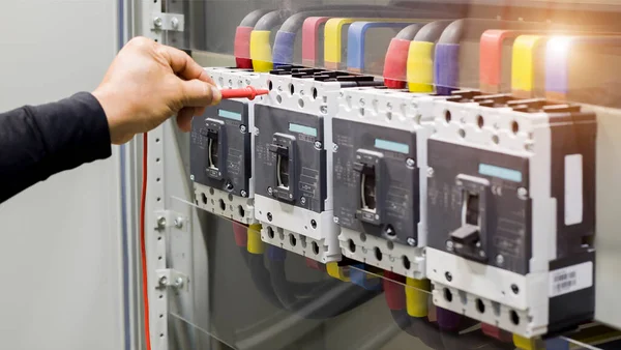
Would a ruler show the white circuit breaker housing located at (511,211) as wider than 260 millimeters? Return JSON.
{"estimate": false}
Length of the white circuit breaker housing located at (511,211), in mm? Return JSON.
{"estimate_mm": 178}
